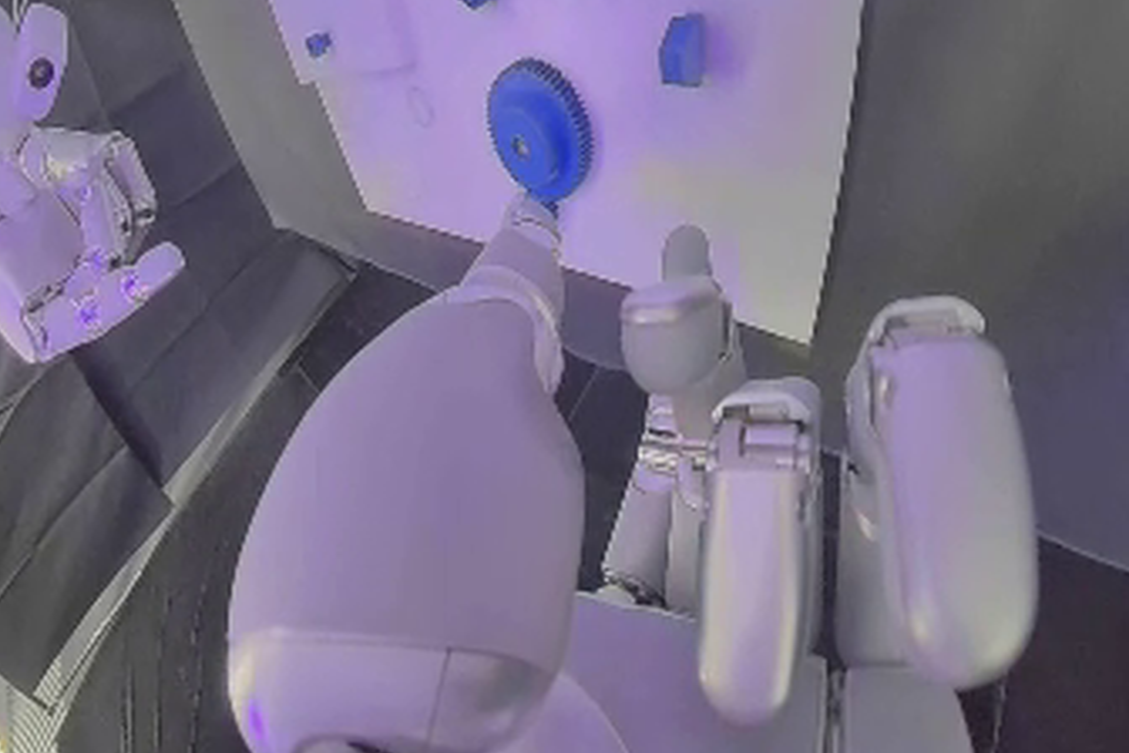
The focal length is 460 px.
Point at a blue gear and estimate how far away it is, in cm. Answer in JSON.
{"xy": [542, 132], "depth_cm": 20.4}
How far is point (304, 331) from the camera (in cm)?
119.6
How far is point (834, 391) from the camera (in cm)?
22.7
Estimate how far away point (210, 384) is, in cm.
100.7
